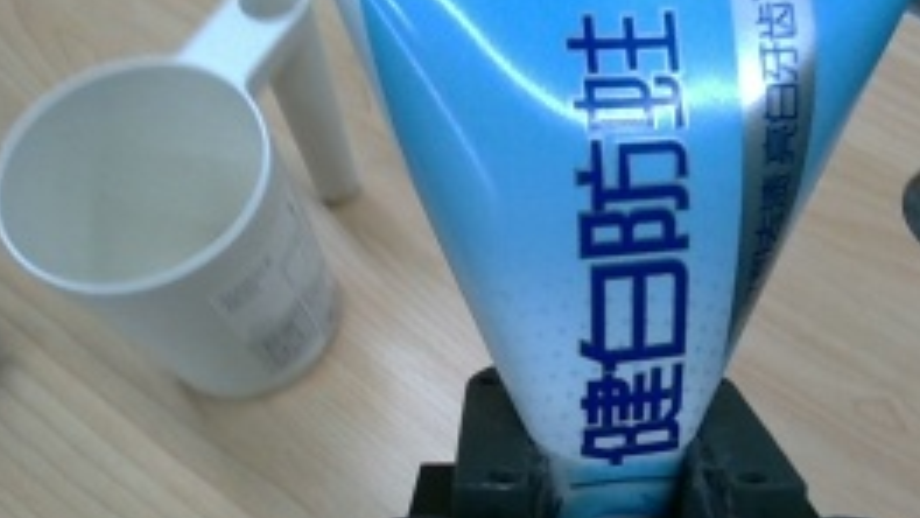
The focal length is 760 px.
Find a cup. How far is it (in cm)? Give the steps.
Location: (148, 218)
Edge pixels: (124, 60), (301, 370)
Size in pixels = sqrt((301 - 124)^2 + (370 - 60)^2) = 357 px
True size ≈ 11.1 cm
Depth = focal length * true size / size in pixels = 760 * 11.1 / 357 = 23.6 cm
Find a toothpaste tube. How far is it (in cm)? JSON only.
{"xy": [617, 92], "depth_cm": 6.5}
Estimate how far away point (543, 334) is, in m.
0.075
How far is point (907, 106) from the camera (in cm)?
32.9
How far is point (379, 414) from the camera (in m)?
0.280
